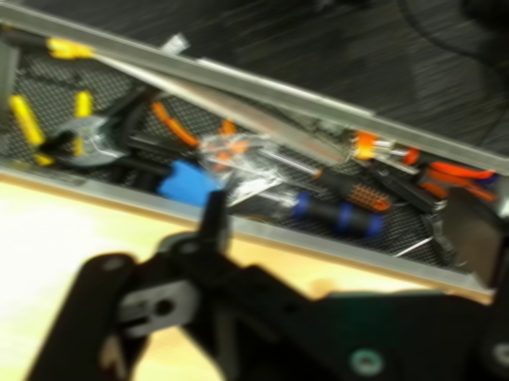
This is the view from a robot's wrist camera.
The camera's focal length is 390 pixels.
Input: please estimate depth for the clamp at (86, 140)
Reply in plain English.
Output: Maybe 0.477 m.
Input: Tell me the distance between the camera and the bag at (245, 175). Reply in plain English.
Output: The depth is 0.507 m.
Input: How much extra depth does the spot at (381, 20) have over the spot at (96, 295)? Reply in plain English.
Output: Close to 1.122 m.
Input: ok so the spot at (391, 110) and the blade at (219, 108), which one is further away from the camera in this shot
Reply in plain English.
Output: My answer is the spot at (391, 110).
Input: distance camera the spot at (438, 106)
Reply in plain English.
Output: The spot at (438, 106) sits about 1.263 m away.
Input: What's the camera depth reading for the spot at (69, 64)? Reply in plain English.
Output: That's 0.470 m.
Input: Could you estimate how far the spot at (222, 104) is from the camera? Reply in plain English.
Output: The spot at (222, 104) sits about 0.479 m away.
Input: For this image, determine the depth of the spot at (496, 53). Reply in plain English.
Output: 1.223 m or so.
